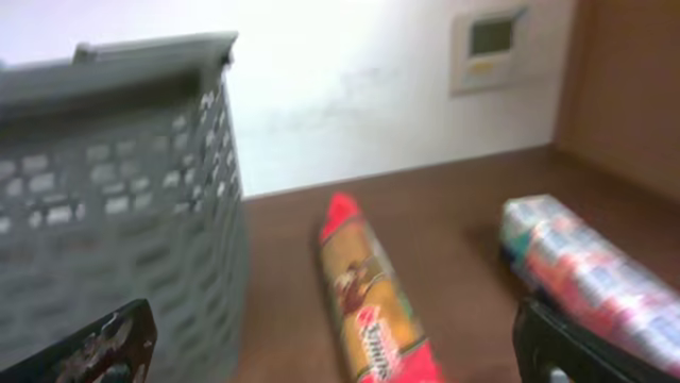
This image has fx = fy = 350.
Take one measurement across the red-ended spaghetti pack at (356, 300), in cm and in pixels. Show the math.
Real size ~ 7.1 cm
Opposite edges: (333, 311), (397, 284)
Apparent size = sqrt((397 - 333)**2 + (311 - 284)**2) = 69 px
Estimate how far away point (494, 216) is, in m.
0.500
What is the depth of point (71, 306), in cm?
21.9
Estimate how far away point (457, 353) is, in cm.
31.5
